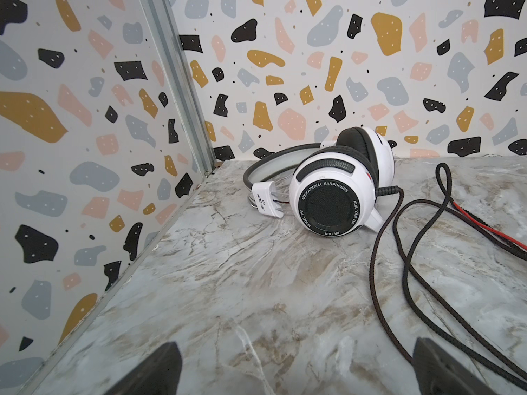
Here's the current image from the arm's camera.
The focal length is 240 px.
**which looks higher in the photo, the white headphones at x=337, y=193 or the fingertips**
The white headphones at x=337, y=193.

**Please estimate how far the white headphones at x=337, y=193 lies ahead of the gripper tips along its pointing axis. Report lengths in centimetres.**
Approx. 16.7 centimetres.

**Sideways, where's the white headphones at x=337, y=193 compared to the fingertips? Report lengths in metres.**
0.044 metres right.

